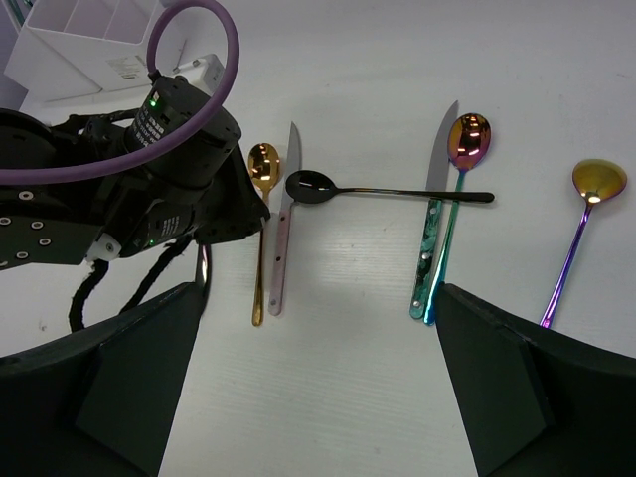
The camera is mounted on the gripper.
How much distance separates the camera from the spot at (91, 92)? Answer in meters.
Its depth is about 0.649 meters.
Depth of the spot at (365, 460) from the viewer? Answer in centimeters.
I'd estimate 31.7 centimeters.
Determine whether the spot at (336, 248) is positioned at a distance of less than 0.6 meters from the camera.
yes
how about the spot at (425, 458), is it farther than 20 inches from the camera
no
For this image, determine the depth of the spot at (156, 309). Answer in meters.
The spot at (156, 309) sits about 0.113 meters away.
